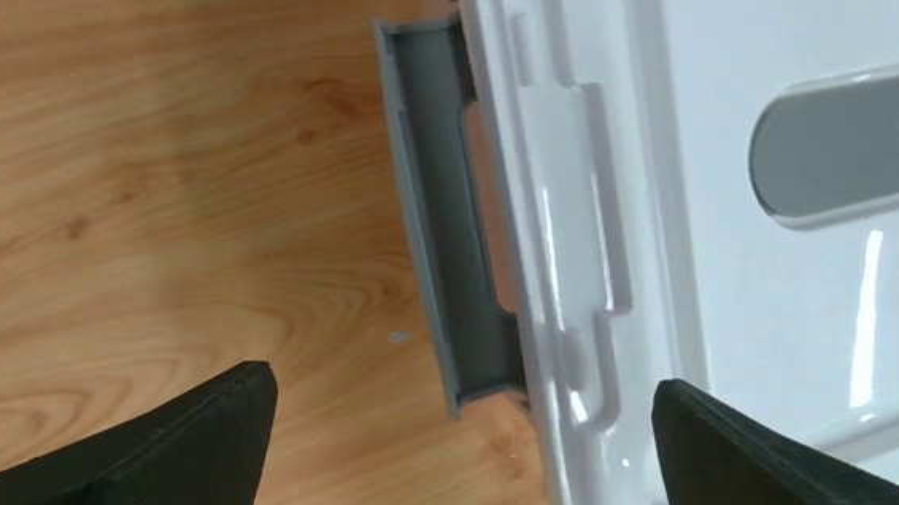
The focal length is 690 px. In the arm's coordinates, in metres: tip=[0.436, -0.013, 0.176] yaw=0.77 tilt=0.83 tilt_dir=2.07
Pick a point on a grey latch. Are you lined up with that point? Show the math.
Grey latch: pixel (424, 61)
Where the gripper would land, going straight down: (434, 364)
Error right in the picture ≈ -0.004 m
Error up in the picture ≈ 0.072 m
Picture right, in the arm's axes = (cos(yaw), sin(yaw)) = (cos(0.77), sin(0.77)) = (0.718, 0.696)
Picture up, in the arm's axes = (-sin(yaw), cos(yaw)) = (-0.696, 0.718)
Move = error right × picture right + error up × picture up = -0.004 × (0.718, 0.696) + 0.072 × (-0.696, 0.718) = (-0.053, 0.049) m
New position = tip + move = (0.436, -0.013) + (-0.053, 0.049) = (0.383, 0.036) m
Distance to move = √((-0.053)² + 0.049²) = 0.072 m
Lined up (within 0.02 m)? 0.072 ≥ 0.02, so no
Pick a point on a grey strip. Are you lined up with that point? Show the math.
Grey strip: pixel (864, 140)
Where the gripper would land, going straight down: (434, 364)
Error right in the picture ≈ 0.106 m
Error up in the picture ≈ 0.057 m
Picture right, in the arm's axes = (cos(yaw), sin(yaw)) = (cos(0.77), sin(0.77)) = (0.718, 0.696)
Picture up, in the arm's axes = (-sin(yaw), cos(yaw)) = (-0.696, 0.718)
Move = error right × picture right + error up × picture up = 0.106 × (0.718, 0.696) + 0.057 × (-0.696, 0.718) = (0.036, 0.115) m
New position = tip + move = (0.436, -0.013) + (0.036, 0.115) = (0.472, 0.102) m
Distance to move = √(0.036² + 0.115²) = 0.121 m
Lined up (within 0.02 m)? 0.121 ≥ 0.02, so no
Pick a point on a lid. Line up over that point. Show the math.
Lid: pixel (804, 92)
Where the gripper would land, going straight down: (434, 364)
Error right in the picture ≈ 0.086 m
Error up in the picture ≈ 0.069 m
Picture right, in the arm's axes = (cos(yaw), sin(yaw)) = (cos(0.77), sin(0.77)) = (0.718, 0.696)
Picture up, in the arm's axes = (-sin(yaw), cos(yaw)) = (-0.696, 0.718)
Move = error right × picture right + error up × picture up = 0.086 × (0.718, 0.696) + 0.069 × (-0.696, 0.718) = (0.014, 0.109) m
New position = tip + move = (0.436, -0.013) + (0.014, 0.109) = (0.450, 0.096) m
Distance to move = √(0.014² + 0.109²) = 0.110 m
Lined up to begin with (within 0.02 m)? 0.110 ≥ 0.02, so no
